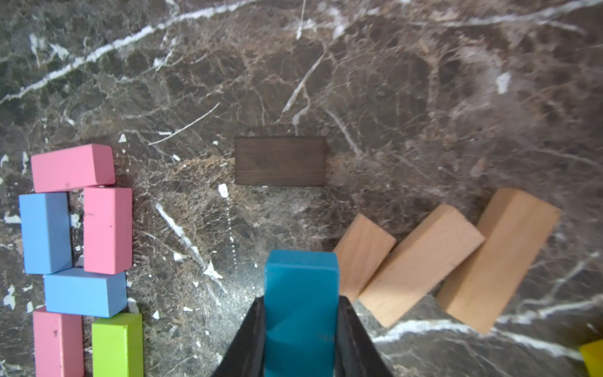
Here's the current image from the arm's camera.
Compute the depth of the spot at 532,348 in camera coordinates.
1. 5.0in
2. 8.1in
1

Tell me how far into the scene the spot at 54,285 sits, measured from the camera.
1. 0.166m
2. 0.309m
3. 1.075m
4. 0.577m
1

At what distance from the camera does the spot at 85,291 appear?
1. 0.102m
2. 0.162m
2

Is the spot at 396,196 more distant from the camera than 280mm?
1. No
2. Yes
1

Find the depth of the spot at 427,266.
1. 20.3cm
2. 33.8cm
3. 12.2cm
3

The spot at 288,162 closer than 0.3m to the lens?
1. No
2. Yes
2

